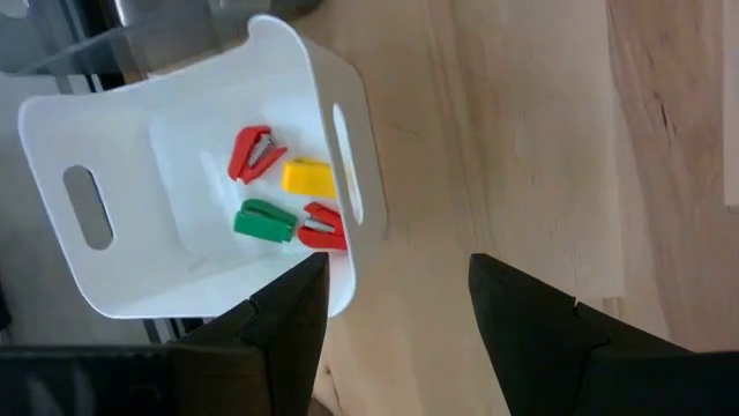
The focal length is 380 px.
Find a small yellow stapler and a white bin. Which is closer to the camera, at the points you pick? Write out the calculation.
Small yellow stapler: at (306, 173), depth ≈ 22.7 cm
White bin: at (147, 132), depth ≈ 27.7 cm
Comparison: 22.7 < 27.7
Closer: small yellow stapler
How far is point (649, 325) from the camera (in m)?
0.207
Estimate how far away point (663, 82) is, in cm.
17.6
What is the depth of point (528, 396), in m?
0.075
